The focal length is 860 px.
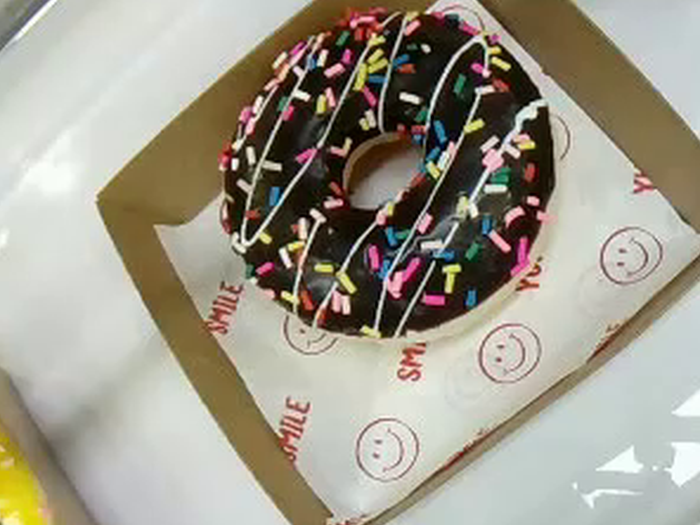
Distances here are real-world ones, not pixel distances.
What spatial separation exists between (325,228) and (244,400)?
2.50 inches

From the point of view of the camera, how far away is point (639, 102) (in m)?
0.217

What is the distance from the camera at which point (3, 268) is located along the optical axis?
30.2 cm

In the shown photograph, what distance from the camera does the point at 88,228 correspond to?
0.293 m

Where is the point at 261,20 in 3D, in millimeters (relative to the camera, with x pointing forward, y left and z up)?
(286, 32, 82)

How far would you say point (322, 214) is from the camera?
223 millimetres

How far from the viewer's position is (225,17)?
0.954ft

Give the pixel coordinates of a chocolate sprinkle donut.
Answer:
[391,171]

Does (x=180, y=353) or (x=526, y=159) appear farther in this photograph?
(x=180, y=353)

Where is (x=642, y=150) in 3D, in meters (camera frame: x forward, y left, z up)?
(0.229, -0.081, 0.032)

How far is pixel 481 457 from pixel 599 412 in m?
0.036

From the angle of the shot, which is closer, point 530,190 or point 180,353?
point 530,190

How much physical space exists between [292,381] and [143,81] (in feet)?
0.397

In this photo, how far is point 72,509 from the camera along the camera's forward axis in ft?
0.855

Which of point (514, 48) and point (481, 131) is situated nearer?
point (481, 131)

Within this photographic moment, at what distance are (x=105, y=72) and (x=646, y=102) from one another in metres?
0.192

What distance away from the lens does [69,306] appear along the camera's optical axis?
0.290m

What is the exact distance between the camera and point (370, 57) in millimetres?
226
